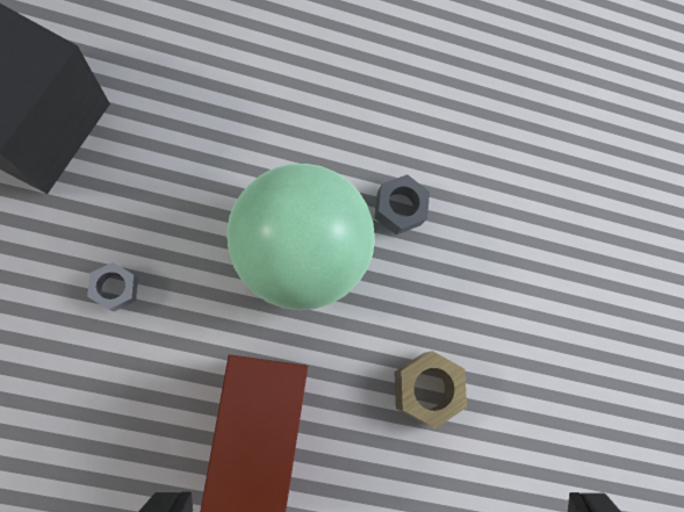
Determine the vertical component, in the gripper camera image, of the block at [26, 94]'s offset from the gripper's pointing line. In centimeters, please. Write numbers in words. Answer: up eight centimetres
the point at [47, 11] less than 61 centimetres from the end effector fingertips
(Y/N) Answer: Y
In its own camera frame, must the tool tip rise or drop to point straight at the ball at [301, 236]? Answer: up
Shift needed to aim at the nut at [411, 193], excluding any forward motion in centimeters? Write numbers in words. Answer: right two centimetres, up three centimetres
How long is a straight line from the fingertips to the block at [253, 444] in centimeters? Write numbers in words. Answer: thirteen centimetres
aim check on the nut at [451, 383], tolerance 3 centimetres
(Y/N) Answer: N
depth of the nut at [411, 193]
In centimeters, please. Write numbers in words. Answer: thirty-two centimetres
